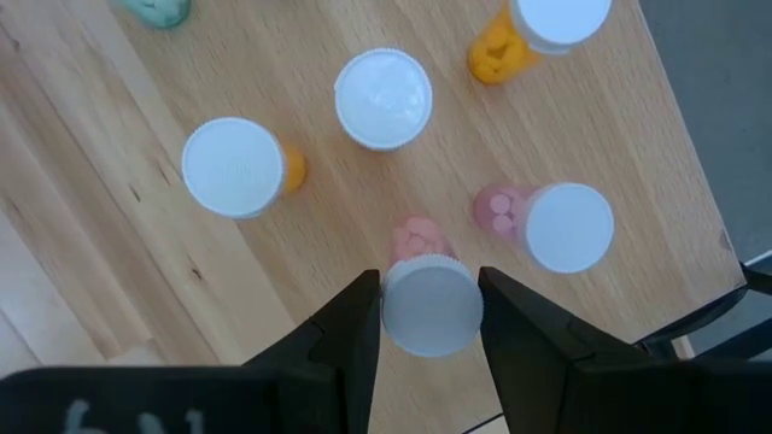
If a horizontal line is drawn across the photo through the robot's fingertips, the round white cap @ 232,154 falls above it.
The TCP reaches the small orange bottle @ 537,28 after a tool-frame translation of 2.8 centimetres to the right, 6.7 centimetres up and 2.0 centimetres forward.
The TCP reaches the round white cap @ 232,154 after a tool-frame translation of 5.3 centimetres to the left, 3.5 centimetres up and 0.6 centimetres forward.
